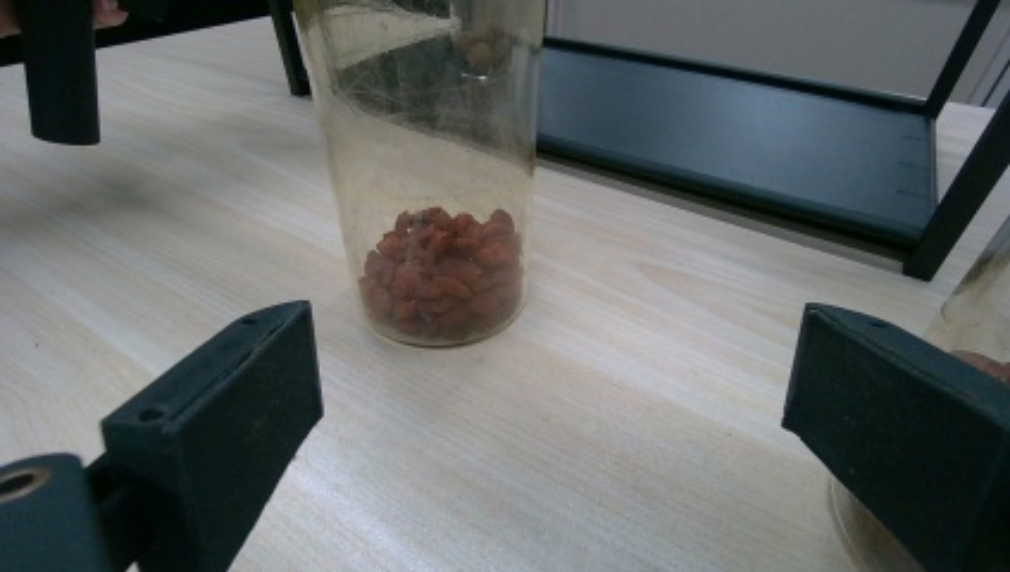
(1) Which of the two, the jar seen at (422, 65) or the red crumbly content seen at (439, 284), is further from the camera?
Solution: The farther one is the red crumbly content.
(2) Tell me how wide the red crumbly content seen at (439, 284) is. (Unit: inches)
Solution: It's about 2.1 in across.
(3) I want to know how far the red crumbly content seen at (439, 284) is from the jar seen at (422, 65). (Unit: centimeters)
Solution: I get 6.5 cm.
